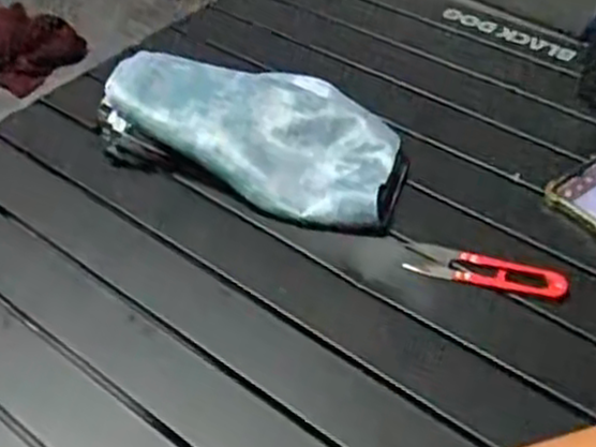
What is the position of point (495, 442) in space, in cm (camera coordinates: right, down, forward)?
(12.4, 13.7, 50.3)

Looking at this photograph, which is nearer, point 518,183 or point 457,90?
point 518,183

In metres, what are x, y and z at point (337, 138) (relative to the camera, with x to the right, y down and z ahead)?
(0.033, -0.071, 0.670)

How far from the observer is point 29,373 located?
54.7cm

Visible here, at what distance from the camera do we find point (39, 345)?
564 mm

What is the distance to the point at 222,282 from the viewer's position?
0.602 meters

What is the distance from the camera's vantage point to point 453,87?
2.610 feet

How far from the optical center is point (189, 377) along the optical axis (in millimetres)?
543

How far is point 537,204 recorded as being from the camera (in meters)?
0.655

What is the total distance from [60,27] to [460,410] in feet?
4.285

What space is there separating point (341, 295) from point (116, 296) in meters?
0.169

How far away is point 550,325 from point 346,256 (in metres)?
0.158

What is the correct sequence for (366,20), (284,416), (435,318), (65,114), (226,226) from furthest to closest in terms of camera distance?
(366,20) → (65,114) → (226,226) → (435,318) → (284,416)

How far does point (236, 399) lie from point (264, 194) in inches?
7.42

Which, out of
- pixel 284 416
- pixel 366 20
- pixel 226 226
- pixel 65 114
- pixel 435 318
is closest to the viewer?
pixel 284 416

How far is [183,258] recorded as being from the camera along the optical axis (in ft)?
2.027

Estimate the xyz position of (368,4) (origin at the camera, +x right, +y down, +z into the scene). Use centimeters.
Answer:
(7.8, -24.2, 88.4)

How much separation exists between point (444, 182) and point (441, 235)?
0.198ft

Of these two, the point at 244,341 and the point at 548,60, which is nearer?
the point at 244,341

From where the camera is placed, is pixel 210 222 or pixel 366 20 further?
pixel 366 20

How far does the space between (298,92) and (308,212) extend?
115 mm

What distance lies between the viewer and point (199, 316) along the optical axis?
581mm

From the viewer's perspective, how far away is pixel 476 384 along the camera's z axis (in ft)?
1.749
